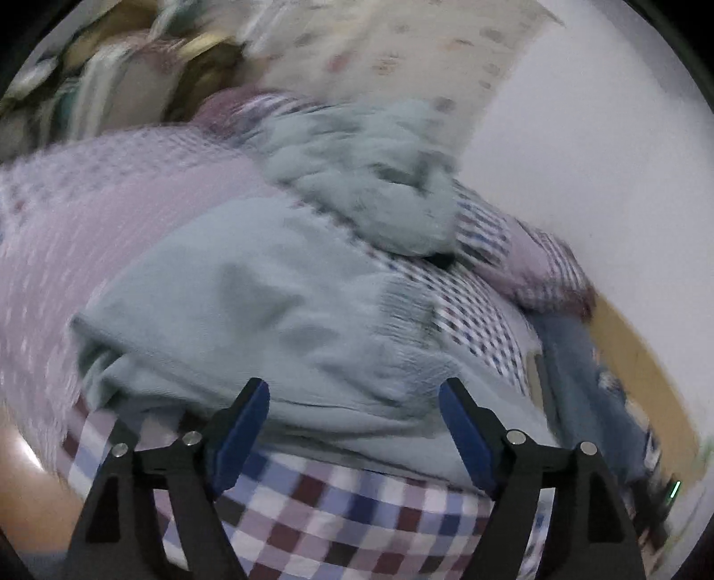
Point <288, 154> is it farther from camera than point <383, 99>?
no
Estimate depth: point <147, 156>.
Maybe 38.9 centimeters.
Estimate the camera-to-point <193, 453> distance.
Around 6.2 centimeters.
